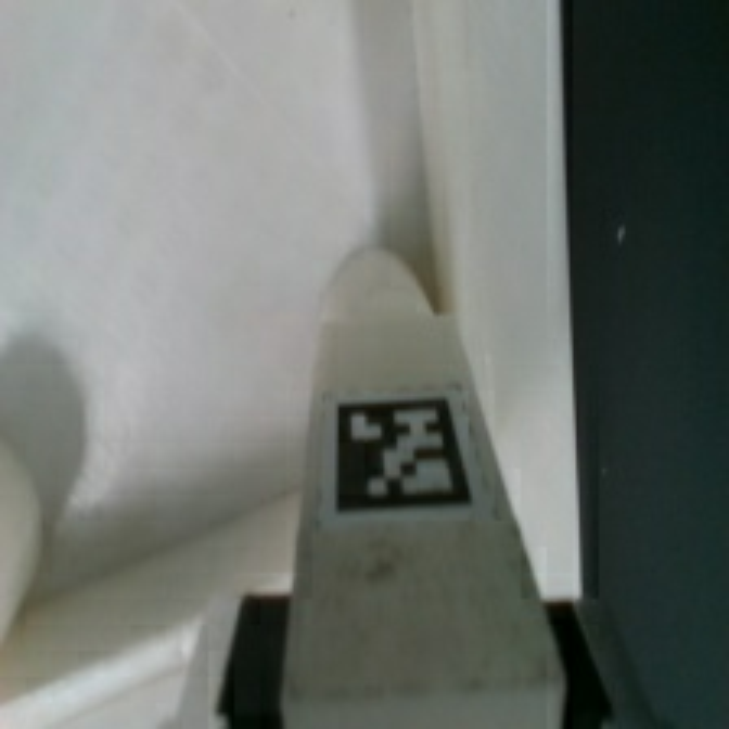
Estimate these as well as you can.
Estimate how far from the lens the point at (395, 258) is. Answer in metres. Approximately 0.142 metres.
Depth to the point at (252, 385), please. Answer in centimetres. Looks like 14.8 centimetres.
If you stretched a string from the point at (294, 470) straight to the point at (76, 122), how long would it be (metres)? Somewhere around 0.078 metres.
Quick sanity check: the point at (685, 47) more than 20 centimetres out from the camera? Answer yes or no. no
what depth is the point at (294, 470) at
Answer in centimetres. Its depth is about 15.5 centimetres.
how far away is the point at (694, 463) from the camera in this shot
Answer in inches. 6.7 inches, roughly.
